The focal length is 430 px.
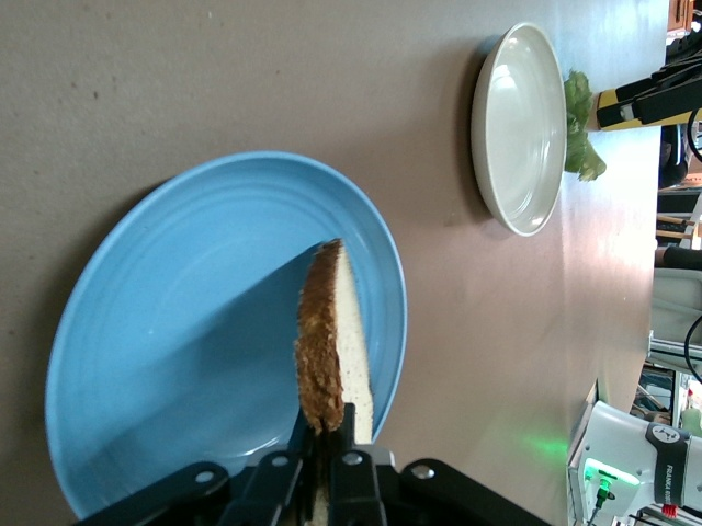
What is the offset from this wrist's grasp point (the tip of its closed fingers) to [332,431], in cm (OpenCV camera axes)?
(0.3, -0.9, -2.8)

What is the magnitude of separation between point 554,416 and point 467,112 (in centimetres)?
49.7

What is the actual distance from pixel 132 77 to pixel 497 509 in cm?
19.7

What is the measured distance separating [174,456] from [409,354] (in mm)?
194

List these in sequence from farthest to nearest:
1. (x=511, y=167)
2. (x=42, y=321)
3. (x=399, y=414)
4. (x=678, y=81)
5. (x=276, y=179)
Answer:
(x=678, y=81) > (x=511, y=167) > (x=399, y=414) > (x=276, y=179) > (x=42, y=321)

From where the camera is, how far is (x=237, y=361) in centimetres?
21.4

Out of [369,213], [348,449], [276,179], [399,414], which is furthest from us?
[399,414]

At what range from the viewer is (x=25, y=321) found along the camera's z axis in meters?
0.154

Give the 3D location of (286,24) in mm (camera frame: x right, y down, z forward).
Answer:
(-36, -130, 225)

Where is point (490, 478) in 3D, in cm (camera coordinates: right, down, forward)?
(15.6, 24.1, 48.2)

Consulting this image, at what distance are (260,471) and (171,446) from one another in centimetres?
10.0

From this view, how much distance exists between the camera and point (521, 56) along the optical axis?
41.0 centimetres

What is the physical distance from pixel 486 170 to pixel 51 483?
348mm

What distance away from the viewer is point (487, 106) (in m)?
0.351

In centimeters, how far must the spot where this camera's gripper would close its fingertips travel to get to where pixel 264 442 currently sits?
8.2

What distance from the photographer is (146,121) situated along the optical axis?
0.586ft

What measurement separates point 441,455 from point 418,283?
0.567 ft

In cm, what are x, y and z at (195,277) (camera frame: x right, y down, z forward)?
(-7.2, 0.5, 19.3)

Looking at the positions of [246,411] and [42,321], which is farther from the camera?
[246,411]

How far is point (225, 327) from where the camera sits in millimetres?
208

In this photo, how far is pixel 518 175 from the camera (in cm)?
44.7

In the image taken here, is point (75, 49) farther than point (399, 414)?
No

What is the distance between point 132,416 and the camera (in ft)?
0.576

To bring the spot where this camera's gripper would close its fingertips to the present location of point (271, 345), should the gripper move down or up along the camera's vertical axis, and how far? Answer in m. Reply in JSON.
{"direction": "up", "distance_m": 0.020}

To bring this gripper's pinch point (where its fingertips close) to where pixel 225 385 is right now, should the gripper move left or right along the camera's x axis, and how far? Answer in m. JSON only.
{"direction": "left", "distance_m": 0.054}

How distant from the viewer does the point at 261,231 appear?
216mm
